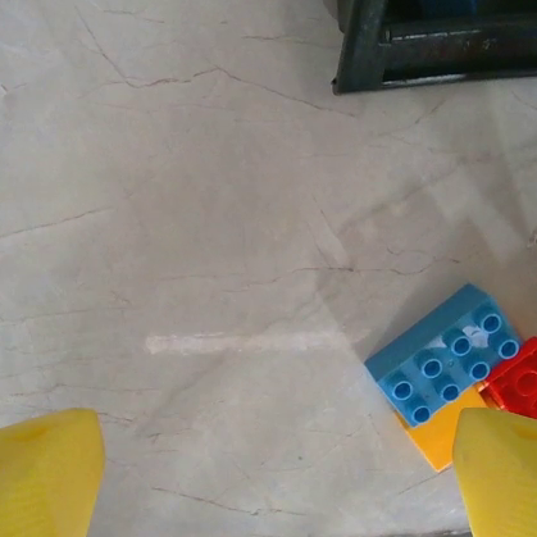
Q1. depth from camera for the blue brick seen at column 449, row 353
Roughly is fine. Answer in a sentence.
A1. Its depth is about 22 cm.

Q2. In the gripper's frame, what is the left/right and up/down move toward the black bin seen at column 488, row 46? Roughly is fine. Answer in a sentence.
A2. Go 7 cm to the right and 6 cm up.

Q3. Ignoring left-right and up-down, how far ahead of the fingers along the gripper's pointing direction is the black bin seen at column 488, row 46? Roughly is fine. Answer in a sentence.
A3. I'd say 12 cm.

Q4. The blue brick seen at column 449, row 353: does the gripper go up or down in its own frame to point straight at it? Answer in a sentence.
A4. Move down.

